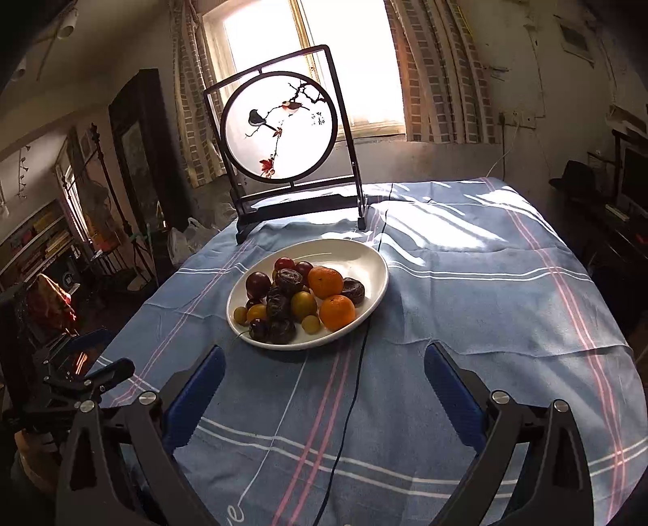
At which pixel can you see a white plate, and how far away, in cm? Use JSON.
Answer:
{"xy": [347, 255], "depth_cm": 44.6}

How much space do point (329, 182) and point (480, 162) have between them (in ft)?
2.957

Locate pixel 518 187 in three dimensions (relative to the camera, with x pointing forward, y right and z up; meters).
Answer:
(0.935, 0.986, 0.452)

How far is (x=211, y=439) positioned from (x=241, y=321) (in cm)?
17.7

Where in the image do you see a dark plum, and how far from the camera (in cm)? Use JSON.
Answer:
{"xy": [259, 284], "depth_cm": 36.3}

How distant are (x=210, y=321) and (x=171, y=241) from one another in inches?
45.69

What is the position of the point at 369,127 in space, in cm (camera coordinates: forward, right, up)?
(107.2, 22.0, 74.0)

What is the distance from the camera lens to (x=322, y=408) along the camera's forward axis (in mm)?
236

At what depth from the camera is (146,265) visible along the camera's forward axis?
1.935m

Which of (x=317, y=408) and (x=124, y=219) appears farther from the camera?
(x=124, y=219)

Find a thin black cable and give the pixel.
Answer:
(352, 405)

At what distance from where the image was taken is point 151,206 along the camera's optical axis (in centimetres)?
148.4

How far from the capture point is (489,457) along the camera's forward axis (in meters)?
0.040

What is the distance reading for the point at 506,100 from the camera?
731 mm

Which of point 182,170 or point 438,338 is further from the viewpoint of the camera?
point 182,170

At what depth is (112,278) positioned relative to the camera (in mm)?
2421

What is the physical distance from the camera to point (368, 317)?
0.329 m

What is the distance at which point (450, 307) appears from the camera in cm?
31.0

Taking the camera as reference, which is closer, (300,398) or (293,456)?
(293,456)

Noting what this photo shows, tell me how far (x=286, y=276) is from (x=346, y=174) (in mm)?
1046
